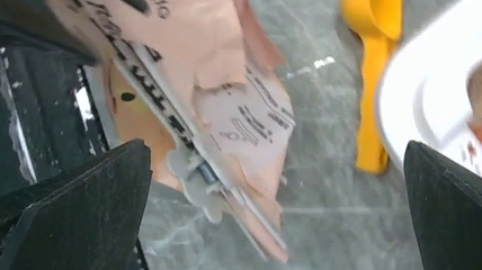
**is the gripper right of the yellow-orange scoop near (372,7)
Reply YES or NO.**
NO

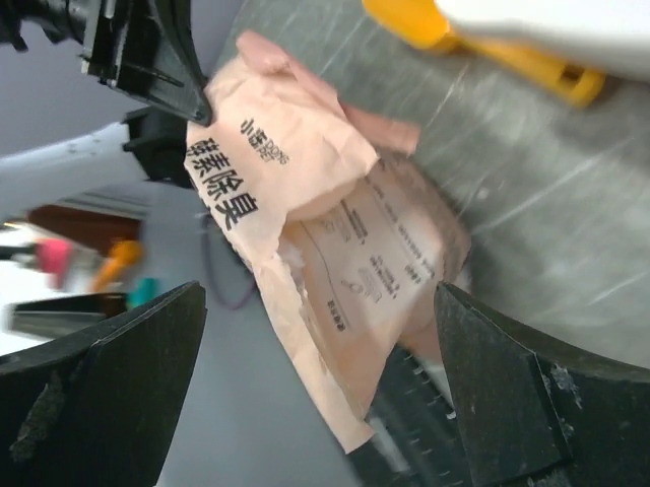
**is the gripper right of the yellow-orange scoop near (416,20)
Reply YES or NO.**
NO

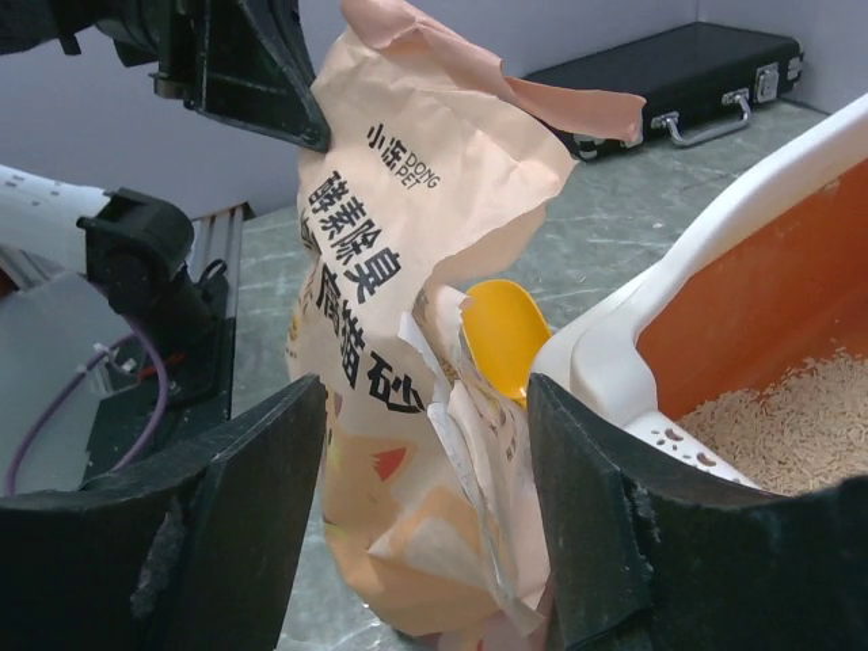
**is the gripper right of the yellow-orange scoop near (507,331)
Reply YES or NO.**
NO

